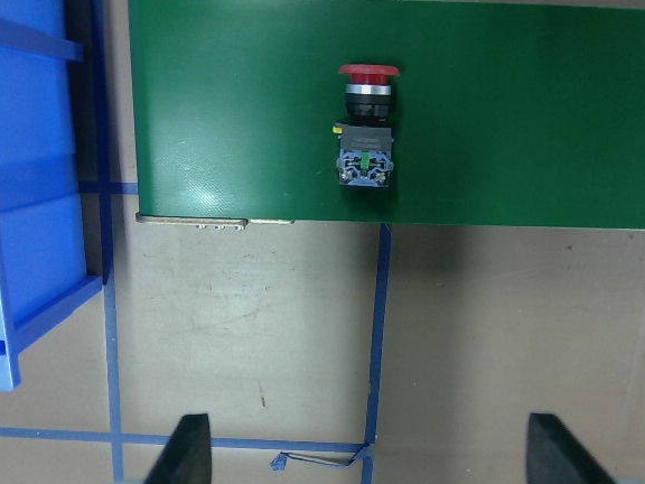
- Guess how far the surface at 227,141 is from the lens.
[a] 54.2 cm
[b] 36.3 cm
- b
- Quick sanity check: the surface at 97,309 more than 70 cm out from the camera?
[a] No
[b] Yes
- a
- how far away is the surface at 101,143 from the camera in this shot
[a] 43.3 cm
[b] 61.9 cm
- a
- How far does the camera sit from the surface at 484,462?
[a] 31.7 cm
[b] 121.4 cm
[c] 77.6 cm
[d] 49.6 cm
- d
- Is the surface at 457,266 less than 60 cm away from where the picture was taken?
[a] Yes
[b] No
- a
